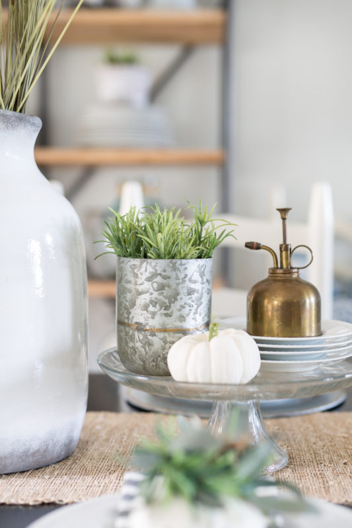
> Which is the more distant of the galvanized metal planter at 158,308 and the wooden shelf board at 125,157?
The wooden shelf board.
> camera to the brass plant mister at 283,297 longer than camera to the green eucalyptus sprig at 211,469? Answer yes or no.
Yes.
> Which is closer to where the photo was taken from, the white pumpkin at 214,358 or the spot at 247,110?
The white pumpkin at 214,358.
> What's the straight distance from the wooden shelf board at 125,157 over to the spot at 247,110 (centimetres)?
60.5 cm.
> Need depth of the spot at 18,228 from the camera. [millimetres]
1061 mm.
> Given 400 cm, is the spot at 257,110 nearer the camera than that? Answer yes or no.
Yes.
